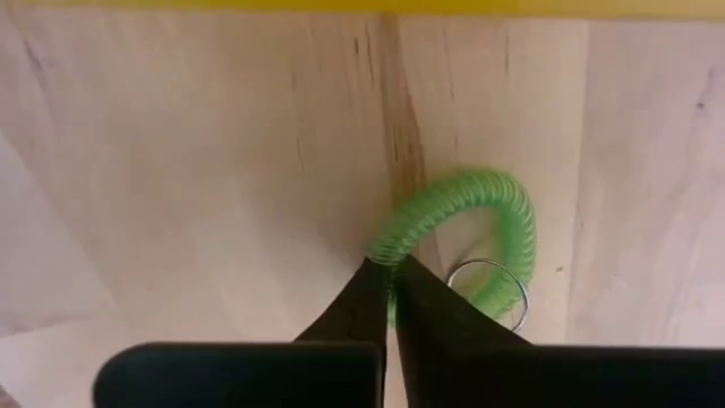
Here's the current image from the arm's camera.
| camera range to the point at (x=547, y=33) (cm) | 8.5 |
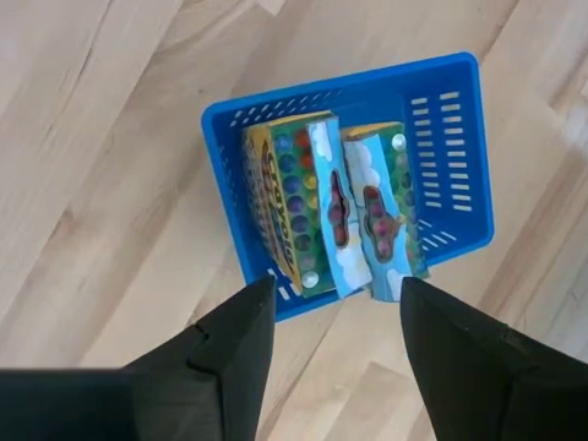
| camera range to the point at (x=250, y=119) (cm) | 20.2 |
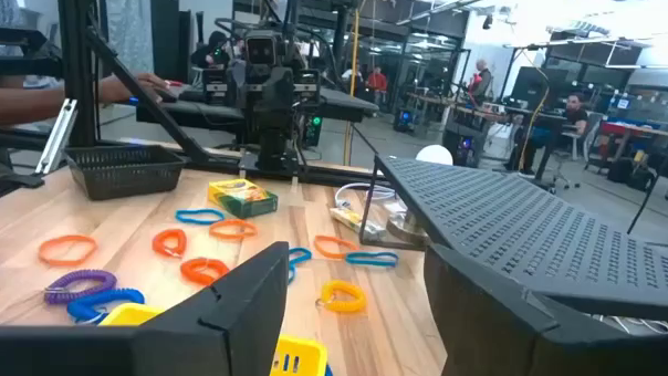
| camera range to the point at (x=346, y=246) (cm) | 50.7 |
